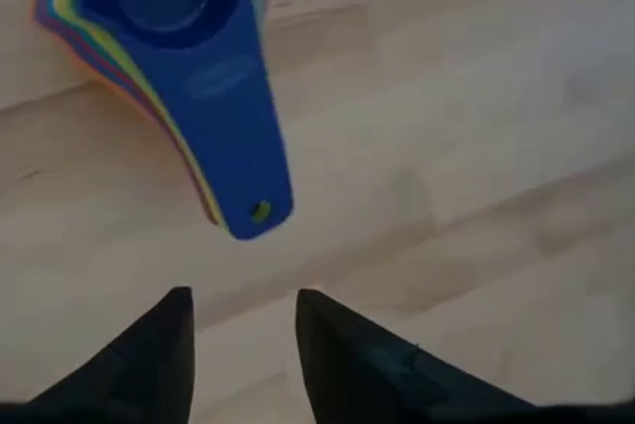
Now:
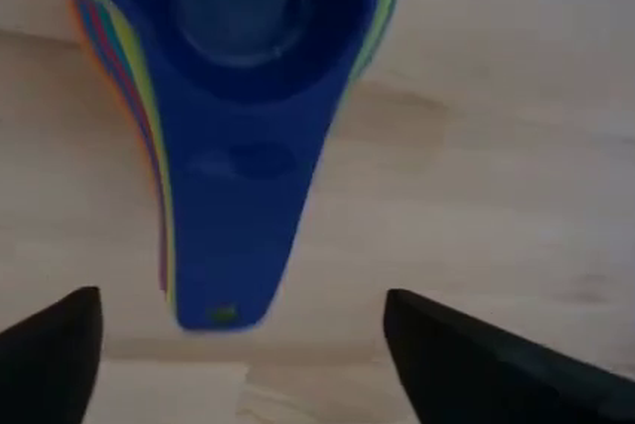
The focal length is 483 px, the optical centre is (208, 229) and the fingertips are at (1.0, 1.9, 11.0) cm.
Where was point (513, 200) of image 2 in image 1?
[461, 48]
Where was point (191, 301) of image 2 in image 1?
[234, 214]
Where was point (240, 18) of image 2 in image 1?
out of view
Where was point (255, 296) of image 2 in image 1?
[276, 187]
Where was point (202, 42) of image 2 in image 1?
[152, 22]
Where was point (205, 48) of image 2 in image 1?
[156, 25]
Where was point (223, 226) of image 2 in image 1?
[225, 138]
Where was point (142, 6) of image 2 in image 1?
[106, 15]
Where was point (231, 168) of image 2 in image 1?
[208, 92]
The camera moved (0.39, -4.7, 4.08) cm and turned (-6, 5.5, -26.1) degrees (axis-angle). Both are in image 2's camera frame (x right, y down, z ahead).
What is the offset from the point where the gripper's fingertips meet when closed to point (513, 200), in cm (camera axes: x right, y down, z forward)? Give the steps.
In image 1: (461, 48)
Lens distortion: small
Without the rotation = (461, 48) rotated by (6, -5.5, 26.1) degrees = (475, 120)
Shift in y = 120 - 200 = -80 px
Pixels from centre = 120 - 229 = -109 px
Depth = (focal length * move down - pixels from centre * move ahead) / shift = (483 * (-4.7) - (-109) * 4.08) / (-80) = (-2270.1 - (-444.72)) / (-80) = -1825.38 / (-80) = 22.8 cm
Right of the camera ≈ 14.6 cm
Down from the camera ≈ -1.4 cm
From the fingertips = (right, down, depth) - fingertips = (14.6, -1.4, 22.8) - (1.0, 1.9, 11.0) = (13.6, -3.3, 11.8) cm
Between the fingers? no
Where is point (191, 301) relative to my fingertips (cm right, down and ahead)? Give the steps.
In image 1: (234, 214)
Lens distortion: small
Without the rotation = (234, 214) rotated by (6, -5.5, 26.1) degrees = (205, 167)
Shift in y = 167 - 301 = -134 px
Pixels from centre = 167 - 229 = -62 px
Depth = (focal length * move down - pixels from centre * move ahead) / shift = (483 * (-4.7) - (-62) * 4.08) / (-134) = (-2270.1 - (-252.96)) / (-134) = -2017.14 / (-134) = 15.1 cm
Right of the camera = (x - centre x) * depth / focal length = (191 - 208) * 15.1 / 483 = -0.5 cm
Down from the camera = (y - centre y) * depth / focal length = (301 - 229) * 15.1 / 483 = 2.3 cm
From the fingertips = (right, down, depth) - fingertips = (-0.5, 2.3, 15.1) - (1.0, 1.9, 11.0) = (-1.5, 0.4, 4.1) cm
Between the fingers? no
